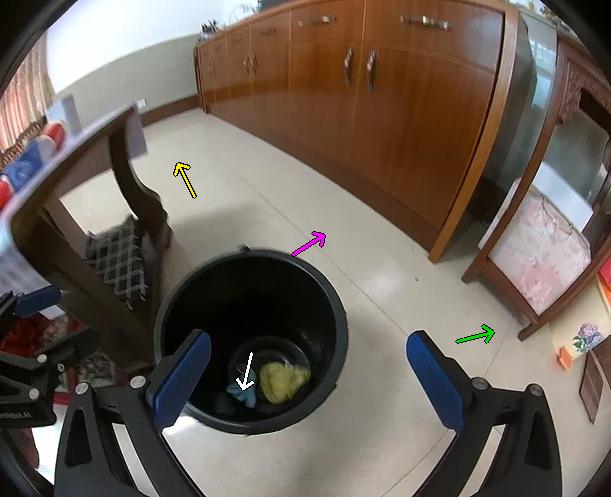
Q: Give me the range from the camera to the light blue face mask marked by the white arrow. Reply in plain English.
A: Maybe 38.3 cm.
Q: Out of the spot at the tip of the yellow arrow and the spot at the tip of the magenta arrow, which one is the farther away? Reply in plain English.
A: The spot at the tip of the yellow arrow is more distant.
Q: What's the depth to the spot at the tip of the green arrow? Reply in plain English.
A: That's 48.0 cm.
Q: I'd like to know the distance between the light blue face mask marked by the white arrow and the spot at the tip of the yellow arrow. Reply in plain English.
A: Around 115.5 cm.
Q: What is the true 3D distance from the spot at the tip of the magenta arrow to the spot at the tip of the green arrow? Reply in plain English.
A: approx 58.0 cm
